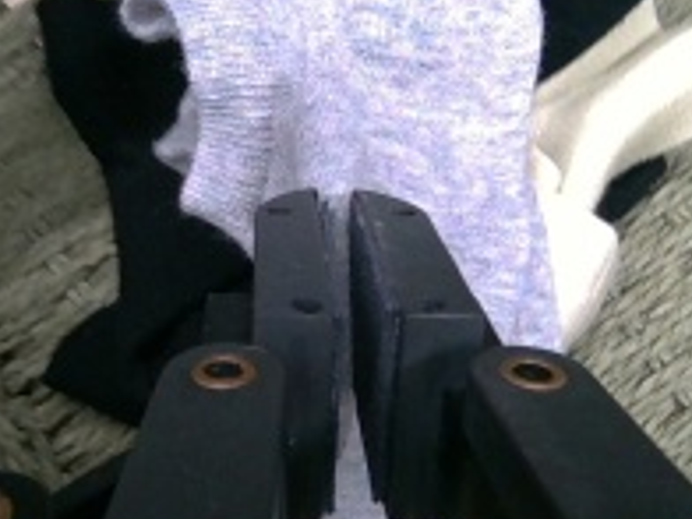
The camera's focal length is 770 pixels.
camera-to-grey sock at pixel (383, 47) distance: 138 mm.
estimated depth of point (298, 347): 85 mm.
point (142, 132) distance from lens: 178 mm.
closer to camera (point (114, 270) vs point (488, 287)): Point (488, 287).
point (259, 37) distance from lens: 133 mm.
